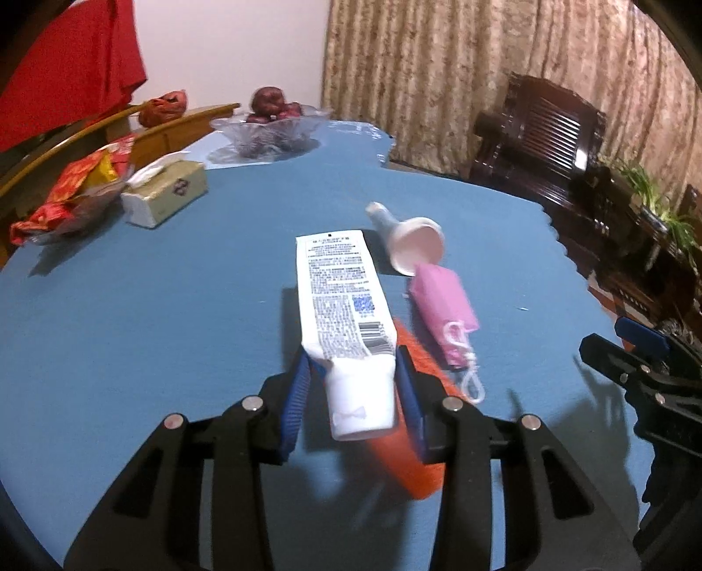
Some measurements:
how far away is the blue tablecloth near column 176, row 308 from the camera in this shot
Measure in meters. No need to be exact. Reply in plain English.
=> Seen from the camera, the blue tablecloth near column 176, row 308 lies at a depth of 0.20 metres.
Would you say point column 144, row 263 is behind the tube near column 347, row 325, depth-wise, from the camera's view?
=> yep
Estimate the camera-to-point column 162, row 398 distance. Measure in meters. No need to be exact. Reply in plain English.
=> The distance between the lens and point column 162, row 398 is 0.14 metres.
